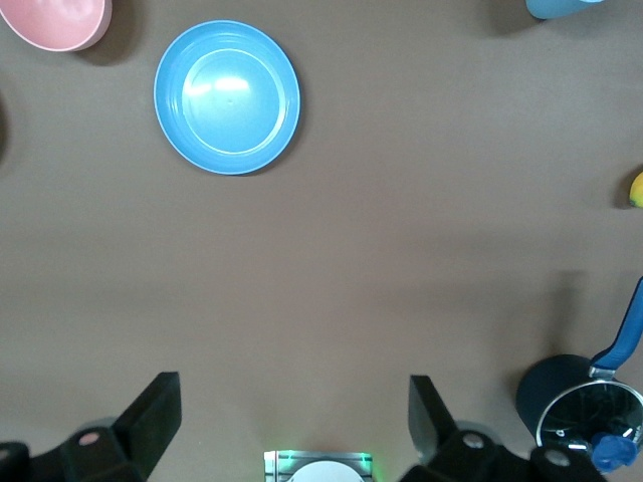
**Question:** Toward which side of the frame must the pink bowl near (56,25) be moved to get to the blue plate near (226,87)? Say left or right.
**Answer:** right

**Question:** Is the blue plate near (226,87) narrow enough for the robot's fingers, which open to 100 millimetres? (Y/N)
**Answer:** N

